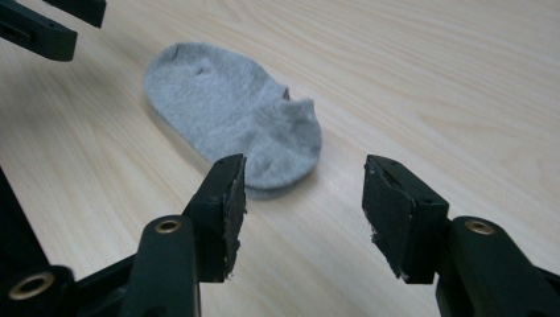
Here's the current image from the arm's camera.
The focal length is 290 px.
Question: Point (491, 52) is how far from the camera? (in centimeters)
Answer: 24.4

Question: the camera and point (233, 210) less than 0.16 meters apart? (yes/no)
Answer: Yes

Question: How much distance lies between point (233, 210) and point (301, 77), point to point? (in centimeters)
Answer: 18.6

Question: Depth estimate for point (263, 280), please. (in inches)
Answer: 6.2

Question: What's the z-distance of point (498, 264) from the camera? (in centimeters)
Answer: 5.6

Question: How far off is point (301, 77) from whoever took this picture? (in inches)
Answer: 9.6

